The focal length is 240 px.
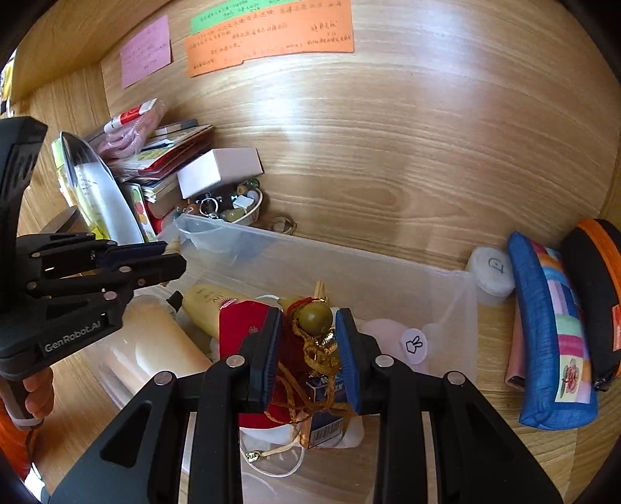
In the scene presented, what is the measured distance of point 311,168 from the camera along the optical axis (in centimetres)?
25.1

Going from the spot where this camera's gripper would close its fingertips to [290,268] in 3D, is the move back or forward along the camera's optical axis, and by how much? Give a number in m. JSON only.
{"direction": "forward", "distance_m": 0.060}

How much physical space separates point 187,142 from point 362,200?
0.689 feet

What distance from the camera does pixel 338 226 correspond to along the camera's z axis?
0.283 m

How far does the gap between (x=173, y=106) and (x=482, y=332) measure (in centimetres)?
46.2

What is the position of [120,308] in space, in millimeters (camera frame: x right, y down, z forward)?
(-88, 24, 87)

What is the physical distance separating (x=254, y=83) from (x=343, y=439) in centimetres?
32.0

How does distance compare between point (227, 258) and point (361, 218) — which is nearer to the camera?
point (227, 258)

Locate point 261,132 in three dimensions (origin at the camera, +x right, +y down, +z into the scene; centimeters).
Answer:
(-5.1, -14.2, 24.1)

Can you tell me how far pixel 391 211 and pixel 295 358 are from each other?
19.2cm

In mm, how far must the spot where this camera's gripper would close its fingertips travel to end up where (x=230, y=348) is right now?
50

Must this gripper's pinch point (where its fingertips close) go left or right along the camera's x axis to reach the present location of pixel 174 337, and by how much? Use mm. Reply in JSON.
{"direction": "left", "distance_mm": 78}

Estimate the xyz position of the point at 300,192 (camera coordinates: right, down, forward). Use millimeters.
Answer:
(-8, -77, 274)

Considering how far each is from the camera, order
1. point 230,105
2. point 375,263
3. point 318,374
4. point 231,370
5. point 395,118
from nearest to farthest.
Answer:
point 231,370 → point 318,374 → point 375,263 → point 395,118 → point 230,105

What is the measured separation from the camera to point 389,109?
0.583 feet

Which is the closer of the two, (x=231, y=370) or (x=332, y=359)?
(x=231, y=370)

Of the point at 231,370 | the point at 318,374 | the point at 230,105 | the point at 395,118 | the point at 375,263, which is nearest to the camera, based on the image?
the point at 231,370

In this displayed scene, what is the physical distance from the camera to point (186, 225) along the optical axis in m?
0.217

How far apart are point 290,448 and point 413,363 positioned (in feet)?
0.327

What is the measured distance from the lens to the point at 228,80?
20.7 cm

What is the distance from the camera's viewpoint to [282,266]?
7.58 inches

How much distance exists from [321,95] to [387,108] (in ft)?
0.213

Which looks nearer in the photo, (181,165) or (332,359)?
(332,359)

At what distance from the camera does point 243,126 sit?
0.243 meters

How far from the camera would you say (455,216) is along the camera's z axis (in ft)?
0.708

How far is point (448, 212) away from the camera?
0.216 m

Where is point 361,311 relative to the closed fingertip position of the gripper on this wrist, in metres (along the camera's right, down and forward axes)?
(0.043, 0.007, 0.059)
